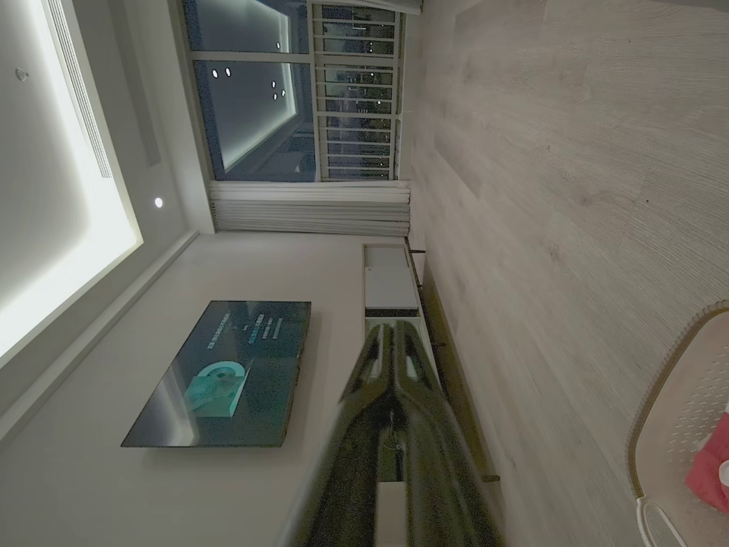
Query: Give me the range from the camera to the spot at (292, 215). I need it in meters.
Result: 4.01 metres.
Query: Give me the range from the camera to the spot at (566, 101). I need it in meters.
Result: 0.92 metres.
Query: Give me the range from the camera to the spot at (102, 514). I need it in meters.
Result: 1.60 metres.
